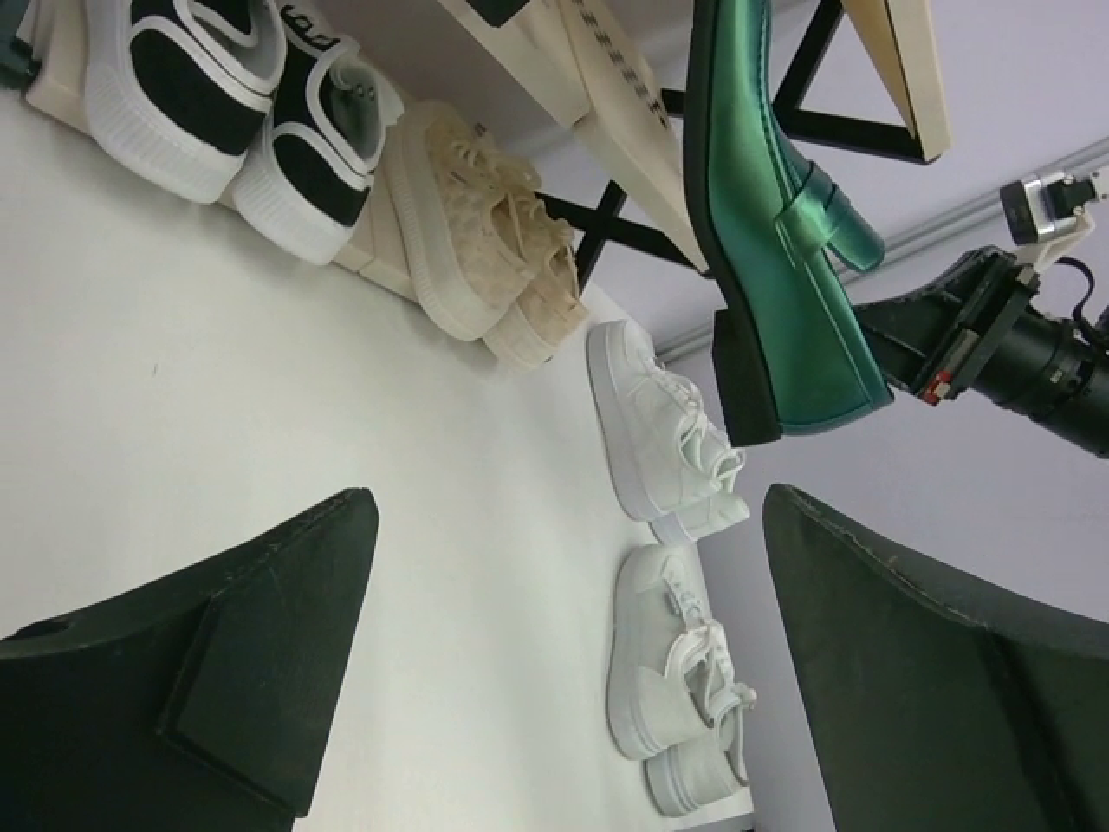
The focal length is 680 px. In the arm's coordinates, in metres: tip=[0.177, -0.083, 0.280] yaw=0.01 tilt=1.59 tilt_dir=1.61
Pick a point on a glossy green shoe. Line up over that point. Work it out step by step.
Glossy green shoe: at (794, 363)
Where the gripper would land: (15, 727)
Gap right in the image ≈ 0.205 m
Gap up in the image ≈ 0.214 m
Image right, in the arm's axes = (cos(yaw), sin(yaw)) = (cos(0.01), sin(0.01)) = (1.000, 0.010)
Image up, in the arm's axes = (-sin(yaw), cos(yaw)) = (-0.010, 1.000)
Move = gap right · image right + gap up · image up = 0.205 · (1.000, 0.010) + 0.214 · (-0.010, 1.000) = (0.203, 0.216) m
New position = tip + move = (0.177, -0.083) + (0.203, 0.216) = (0.380, 0.133) m
Distance to move = √(0.203² + 0.216²) = 0.296 m
Already lined up (within 0.02 m)? 0.296 ≥ 0.02, so no
